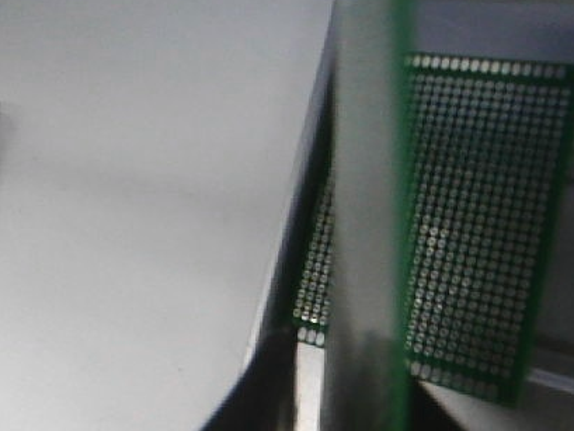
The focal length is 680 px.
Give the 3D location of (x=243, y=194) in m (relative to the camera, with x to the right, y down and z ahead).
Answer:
(-0.012, -0.006, 0.186)

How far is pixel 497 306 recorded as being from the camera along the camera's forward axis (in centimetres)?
14.7

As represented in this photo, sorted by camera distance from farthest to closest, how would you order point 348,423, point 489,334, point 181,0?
point 181,0 → point 489,334 → point 348,423

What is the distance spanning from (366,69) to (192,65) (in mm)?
86

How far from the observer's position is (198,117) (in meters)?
0.198

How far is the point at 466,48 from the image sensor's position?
0.529ft

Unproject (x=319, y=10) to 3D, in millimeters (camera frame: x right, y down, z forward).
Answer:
(9, -56, 185)

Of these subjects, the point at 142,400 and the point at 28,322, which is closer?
the point at 142,400

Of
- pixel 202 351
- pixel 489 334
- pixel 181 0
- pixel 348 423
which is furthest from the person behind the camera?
pixel 181 0

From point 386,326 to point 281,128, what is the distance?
3.95 inches

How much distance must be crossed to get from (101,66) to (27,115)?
0.032 meters

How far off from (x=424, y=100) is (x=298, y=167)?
0.036 meters

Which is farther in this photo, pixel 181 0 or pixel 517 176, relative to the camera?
pixel 181 0

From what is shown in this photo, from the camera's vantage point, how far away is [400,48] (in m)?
0.127

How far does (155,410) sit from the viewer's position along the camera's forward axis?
0.187 meters

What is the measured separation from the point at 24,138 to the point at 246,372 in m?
0.160

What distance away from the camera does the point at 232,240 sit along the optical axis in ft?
0.608

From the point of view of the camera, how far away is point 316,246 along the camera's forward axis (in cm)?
16.9

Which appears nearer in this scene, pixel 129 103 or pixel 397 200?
pixel 397 200

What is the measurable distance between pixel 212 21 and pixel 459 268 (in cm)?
10.4

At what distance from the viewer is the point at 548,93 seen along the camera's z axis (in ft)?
0.490

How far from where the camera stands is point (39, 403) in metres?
0.206

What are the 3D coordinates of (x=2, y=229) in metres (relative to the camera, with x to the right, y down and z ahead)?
(-0.091, 0.004, 0.226)
